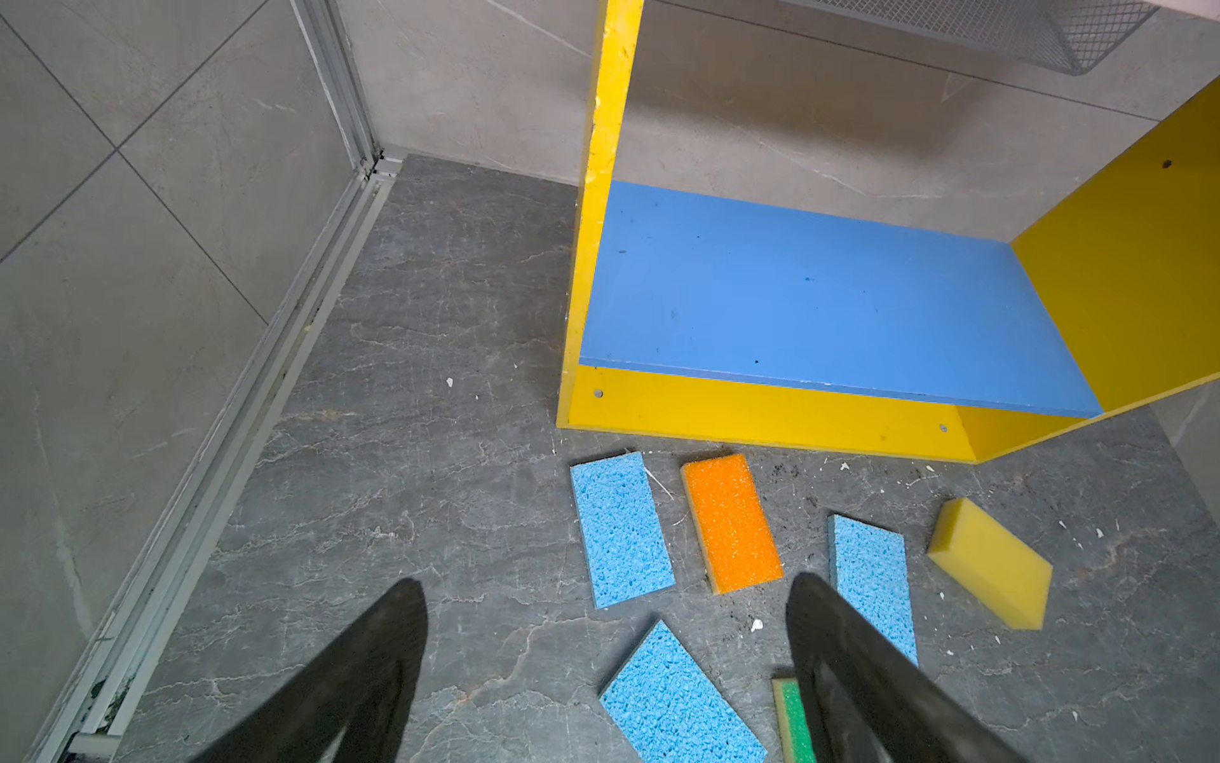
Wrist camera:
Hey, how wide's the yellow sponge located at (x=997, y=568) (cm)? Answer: 7.5 centimeters
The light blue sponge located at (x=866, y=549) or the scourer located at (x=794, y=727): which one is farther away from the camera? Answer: The light blue sponge
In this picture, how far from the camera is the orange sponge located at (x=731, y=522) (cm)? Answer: 41.6 centimeters
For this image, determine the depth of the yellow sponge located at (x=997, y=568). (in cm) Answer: 42.6 centimeters
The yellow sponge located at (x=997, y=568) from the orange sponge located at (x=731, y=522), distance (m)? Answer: 0.275 meters
